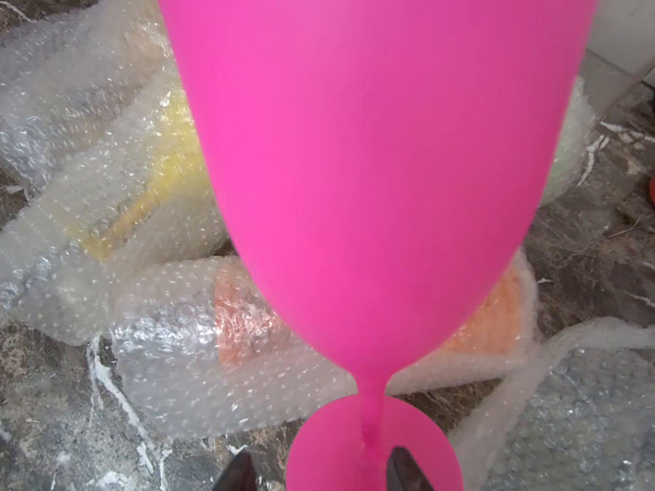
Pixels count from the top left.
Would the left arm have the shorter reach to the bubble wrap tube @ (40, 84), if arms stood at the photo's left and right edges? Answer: yes
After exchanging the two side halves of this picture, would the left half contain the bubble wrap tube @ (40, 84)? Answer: no
